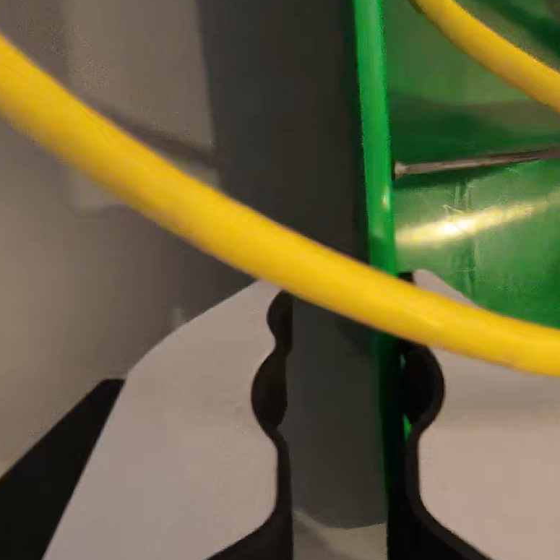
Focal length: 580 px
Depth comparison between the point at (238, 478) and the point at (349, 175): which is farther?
The point at (349, 175).
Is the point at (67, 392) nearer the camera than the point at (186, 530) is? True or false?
False.
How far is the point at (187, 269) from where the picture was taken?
Roughly 0.211 m.
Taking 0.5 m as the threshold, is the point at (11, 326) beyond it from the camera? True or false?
False.
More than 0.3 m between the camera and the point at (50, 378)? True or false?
False.
